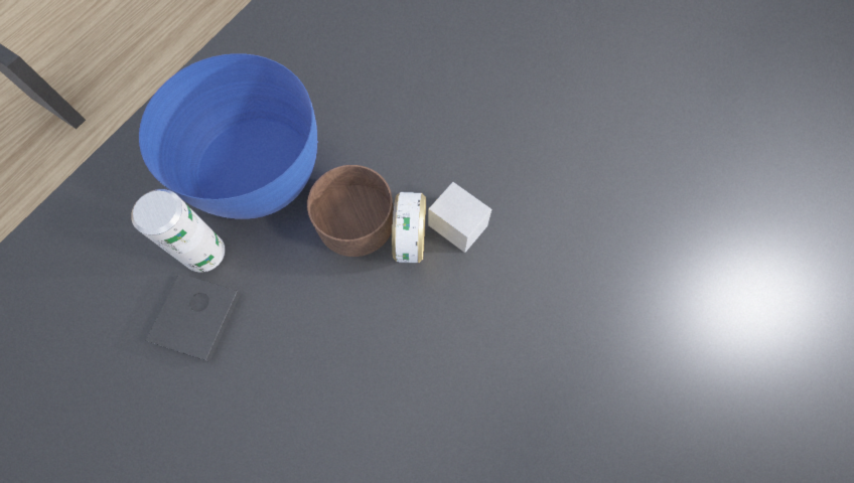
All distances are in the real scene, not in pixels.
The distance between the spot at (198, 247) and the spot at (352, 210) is 19.2 centimeters.
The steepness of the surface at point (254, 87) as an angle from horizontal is 77 degrees.
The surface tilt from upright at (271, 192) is 3 degrees.
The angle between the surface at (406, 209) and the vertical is 84 degrees.
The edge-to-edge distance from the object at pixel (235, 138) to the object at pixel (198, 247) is 0.5 centimeters.
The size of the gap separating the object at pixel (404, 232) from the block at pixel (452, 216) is 0.5 centimeters.
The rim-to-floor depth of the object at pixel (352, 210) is 5.0 centimeters.
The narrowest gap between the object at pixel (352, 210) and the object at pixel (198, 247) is 11.9 centimeters.
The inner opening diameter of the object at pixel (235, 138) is 20.0 centimeters.
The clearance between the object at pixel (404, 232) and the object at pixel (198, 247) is 21.9 centimeters.
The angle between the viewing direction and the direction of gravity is 21 degrees.
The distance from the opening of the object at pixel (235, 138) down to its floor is 10.6 centimeters.
